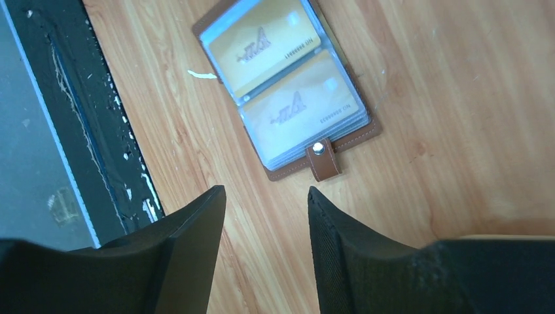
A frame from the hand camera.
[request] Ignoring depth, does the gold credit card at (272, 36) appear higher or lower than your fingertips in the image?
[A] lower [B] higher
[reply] [B] higher
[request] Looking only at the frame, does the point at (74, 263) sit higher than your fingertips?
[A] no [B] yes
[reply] [A] no
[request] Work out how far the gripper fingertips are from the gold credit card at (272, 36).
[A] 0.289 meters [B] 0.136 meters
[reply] [B] 0.136 meters
